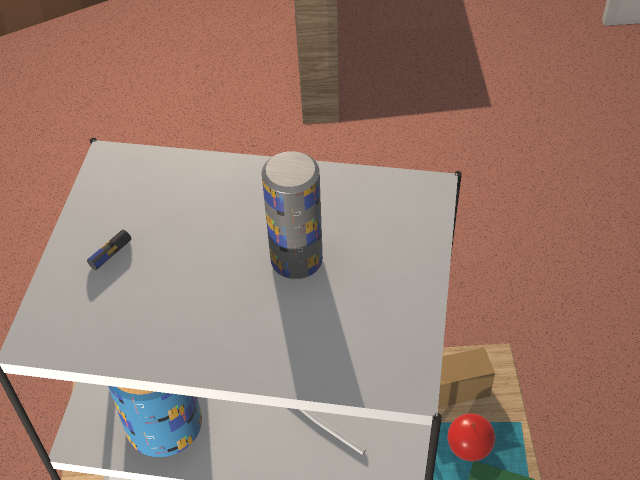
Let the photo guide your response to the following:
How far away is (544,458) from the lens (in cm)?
235.9

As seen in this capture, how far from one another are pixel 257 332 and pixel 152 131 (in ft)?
7.69

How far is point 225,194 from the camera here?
1030 millimetres

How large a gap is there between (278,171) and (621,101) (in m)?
2.59

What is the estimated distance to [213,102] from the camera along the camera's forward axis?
3.24 metres

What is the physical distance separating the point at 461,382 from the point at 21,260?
1722 millimetres

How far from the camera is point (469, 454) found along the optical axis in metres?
1.45

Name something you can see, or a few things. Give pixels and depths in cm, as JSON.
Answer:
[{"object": "can", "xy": [293, 214], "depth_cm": 87.3}]

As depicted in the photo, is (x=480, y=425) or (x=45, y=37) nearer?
(x=480, y=425)

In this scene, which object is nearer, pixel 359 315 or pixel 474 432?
pixel 359 315

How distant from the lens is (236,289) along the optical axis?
0.95 metres

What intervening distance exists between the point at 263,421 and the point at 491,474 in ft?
1.69

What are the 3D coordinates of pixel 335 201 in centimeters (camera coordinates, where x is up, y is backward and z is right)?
(4.1, -101.9, 1.7)

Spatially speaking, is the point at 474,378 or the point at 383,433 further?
the point at 474,378

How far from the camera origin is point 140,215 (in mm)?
1013

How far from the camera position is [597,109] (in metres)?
3.17

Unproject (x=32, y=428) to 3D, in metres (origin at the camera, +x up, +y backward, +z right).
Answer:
(-0.197, -0.991, -0.300)

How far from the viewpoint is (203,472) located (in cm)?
103.6
